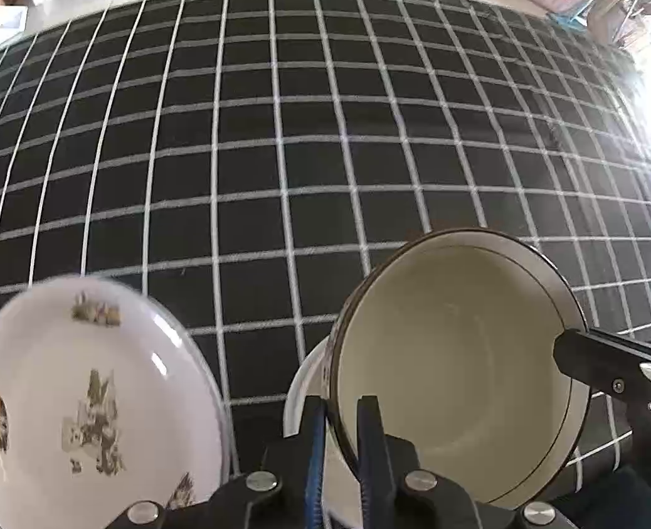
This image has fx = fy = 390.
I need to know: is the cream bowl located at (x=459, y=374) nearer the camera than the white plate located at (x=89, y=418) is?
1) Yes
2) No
1
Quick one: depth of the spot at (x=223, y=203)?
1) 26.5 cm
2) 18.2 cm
1
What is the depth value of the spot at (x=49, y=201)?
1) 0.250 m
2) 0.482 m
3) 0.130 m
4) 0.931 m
1
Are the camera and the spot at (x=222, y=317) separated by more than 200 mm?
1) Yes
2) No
1
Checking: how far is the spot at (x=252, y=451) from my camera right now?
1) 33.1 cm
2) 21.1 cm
2
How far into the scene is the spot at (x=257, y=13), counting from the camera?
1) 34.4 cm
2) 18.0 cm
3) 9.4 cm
1
